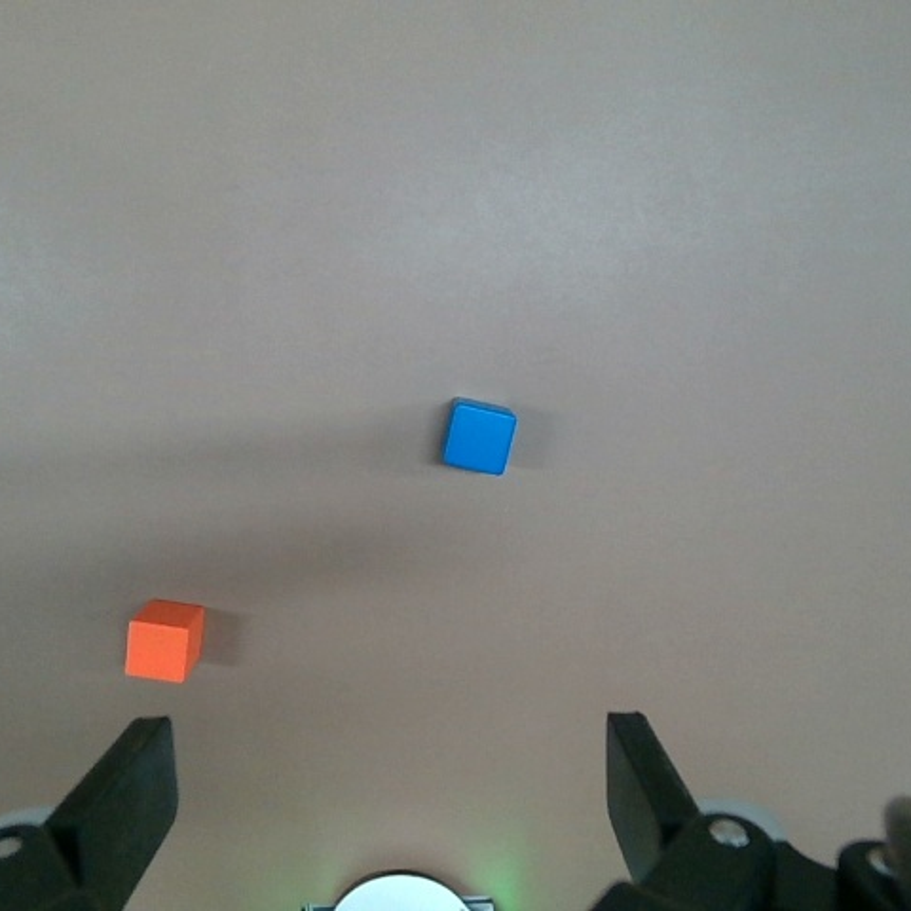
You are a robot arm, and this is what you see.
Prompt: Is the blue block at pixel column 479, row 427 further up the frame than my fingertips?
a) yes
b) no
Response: a) yes

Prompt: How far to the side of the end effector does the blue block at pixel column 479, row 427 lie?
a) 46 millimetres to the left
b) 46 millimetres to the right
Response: b) 46 millimetres to the right

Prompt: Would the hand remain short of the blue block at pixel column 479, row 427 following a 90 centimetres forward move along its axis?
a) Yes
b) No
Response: b) No

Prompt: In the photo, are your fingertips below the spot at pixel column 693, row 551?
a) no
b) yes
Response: b) yes

